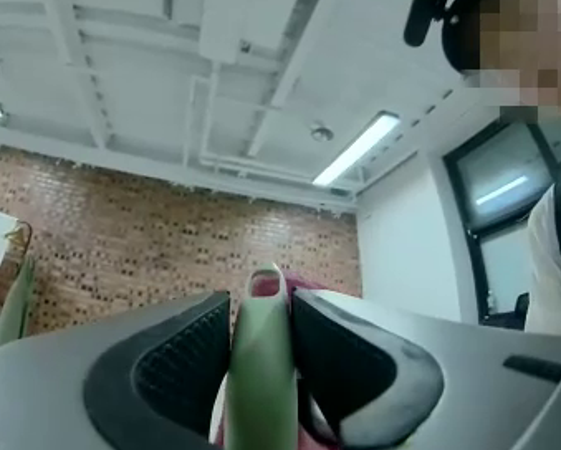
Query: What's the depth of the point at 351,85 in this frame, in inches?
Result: 75.7 in
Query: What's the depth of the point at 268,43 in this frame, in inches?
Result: 48.3 in
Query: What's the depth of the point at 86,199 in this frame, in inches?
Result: 91.4 in
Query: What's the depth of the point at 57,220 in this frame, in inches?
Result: 84.0 in
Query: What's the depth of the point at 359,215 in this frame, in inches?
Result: 134.4 in
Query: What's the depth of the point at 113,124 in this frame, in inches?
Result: 94.0 in
